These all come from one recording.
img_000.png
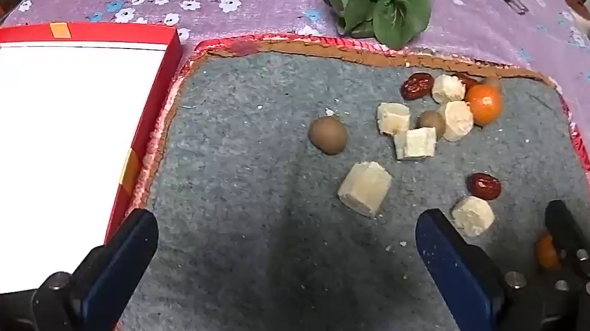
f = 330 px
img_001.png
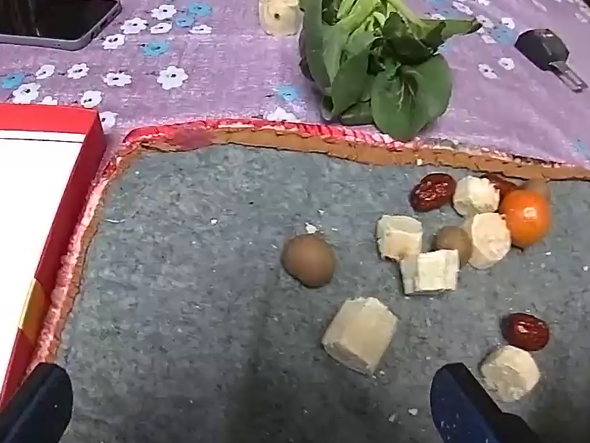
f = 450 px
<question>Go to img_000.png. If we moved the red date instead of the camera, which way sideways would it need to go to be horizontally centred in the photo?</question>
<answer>Left.</answer>
